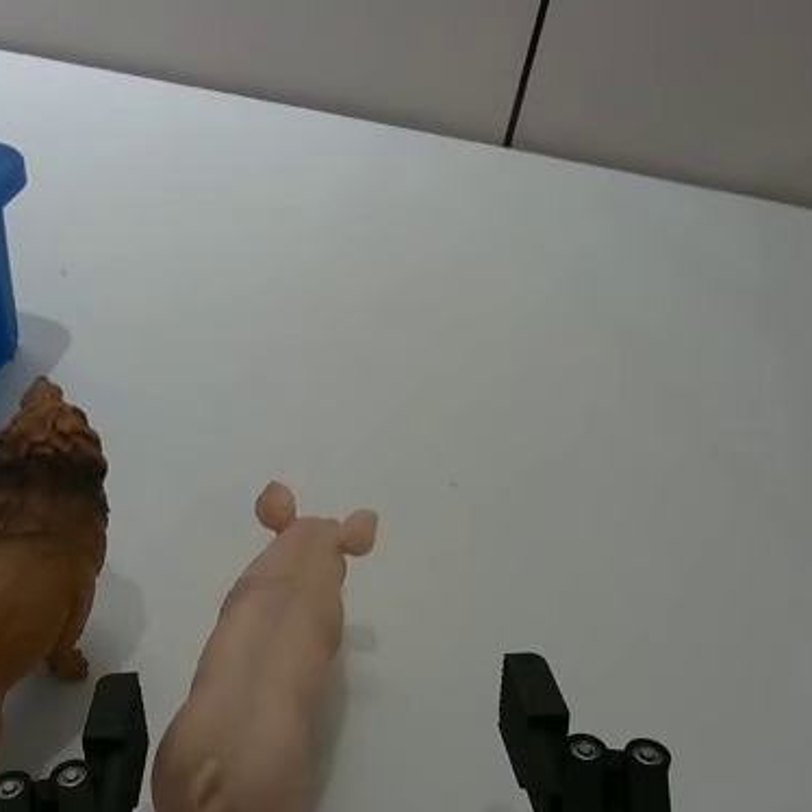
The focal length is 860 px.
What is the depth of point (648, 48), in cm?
44.2
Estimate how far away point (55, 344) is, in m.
0.327
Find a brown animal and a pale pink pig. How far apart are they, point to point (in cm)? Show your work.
Brown animal: at (14, 598), depth ≈ 17.9 cm
Pale pink pig: at (231, 771), depth ≈ 16.6 cm
Difference in the image plane ≈ 5.6 cm
Depth difference = 17.9 - 16.6 = 1.3 cm
Distance = √(difference in the image plane² + depth difference²) = √(5.6² + 1.3²) = 5.7 cm
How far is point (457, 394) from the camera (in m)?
0.323
